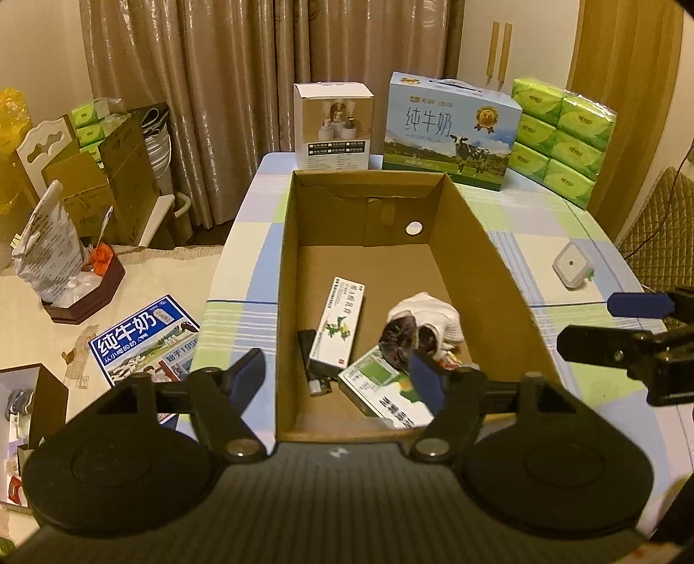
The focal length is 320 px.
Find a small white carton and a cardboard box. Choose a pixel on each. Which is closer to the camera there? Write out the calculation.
Small white carton: pixel (328, 357), depth ≈ 31.9 cm
Cardboard box: pixel (345, 224), depth ≈ 46.5 cm
Depths: 31.9 < 46.5
Closer: small white carton
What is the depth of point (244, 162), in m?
1.571
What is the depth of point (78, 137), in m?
0.885
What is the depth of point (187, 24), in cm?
99.2
